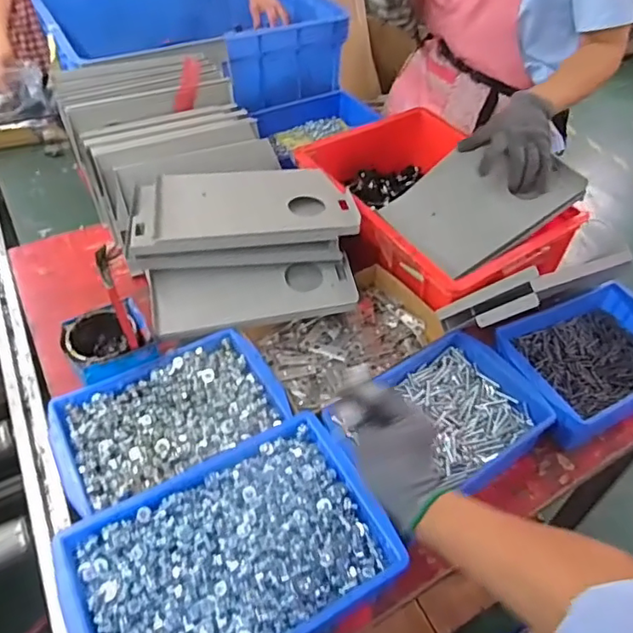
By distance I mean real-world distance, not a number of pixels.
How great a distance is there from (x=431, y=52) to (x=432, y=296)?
0.604 meters

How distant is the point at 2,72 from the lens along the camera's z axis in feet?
3.626

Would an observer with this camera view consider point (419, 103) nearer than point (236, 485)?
No

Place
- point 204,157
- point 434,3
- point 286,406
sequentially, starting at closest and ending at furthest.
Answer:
point 286,406
point 204,157
point 434,3

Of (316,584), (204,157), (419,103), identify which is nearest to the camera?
(316,584)

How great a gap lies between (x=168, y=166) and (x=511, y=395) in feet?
2.039

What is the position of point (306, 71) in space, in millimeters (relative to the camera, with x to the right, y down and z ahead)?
(-21, -557, 1257)

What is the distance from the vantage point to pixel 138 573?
573 mm

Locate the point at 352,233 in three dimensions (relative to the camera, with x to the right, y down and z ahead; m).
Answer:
(0.052, -0.119, 0.793)

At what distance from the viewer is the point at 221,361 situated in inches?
28.97

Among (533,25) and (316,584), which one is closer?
(316,584)

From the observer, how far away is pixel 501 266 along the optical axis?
2.611 ft

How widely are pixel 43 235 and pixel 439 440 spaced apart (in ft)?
2.518

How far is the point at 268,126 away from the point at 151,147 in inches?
17.65

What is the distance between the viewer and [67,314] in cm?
87.4

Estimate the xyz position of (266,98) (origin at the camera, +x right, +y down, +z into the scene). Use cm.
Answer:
(-11.3, -50.2, 127.5)

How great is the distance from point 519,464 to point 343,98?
34.69 inches

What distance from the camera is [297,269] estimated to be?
32.45 inches

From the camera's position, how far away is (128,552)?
0.582 meters

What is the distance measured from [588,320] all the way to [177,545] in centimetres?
65.9

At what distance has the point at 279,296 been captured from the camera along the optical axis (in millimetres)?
807

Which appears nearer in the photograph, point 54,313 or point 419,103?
point 54,313

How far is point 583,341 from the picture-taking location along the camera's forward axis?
0.827 metres
